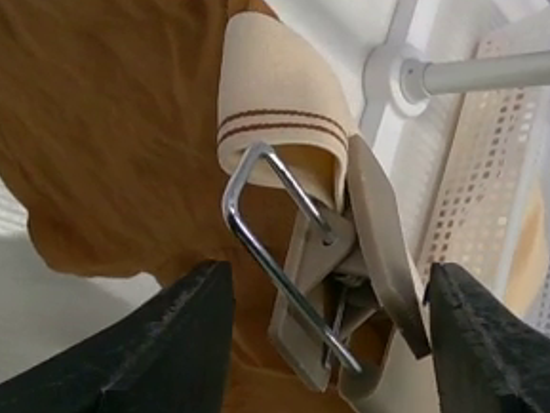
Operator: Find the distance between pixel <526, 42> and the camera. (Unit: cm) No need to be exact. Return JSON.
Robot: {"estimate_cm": 63}
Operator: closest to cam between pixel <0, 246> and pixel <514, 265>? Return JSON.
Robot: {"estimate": "pixel <0, 246>"}
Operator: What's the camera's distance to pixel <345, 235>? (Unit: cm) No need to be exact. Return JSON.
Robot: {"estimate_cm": 15}
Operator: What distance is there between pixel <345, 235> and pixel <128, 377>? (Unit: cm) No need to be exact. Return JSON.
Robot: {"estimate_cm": 7}
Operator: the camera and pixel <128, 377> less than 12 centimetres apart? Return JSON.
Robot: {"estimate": true}
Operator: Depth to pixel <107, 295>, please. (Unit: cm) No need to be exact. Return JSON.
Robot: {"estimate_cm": 41}
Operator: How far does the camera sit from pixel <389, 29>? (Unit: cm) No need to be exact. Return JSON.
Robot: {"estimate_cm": 58}
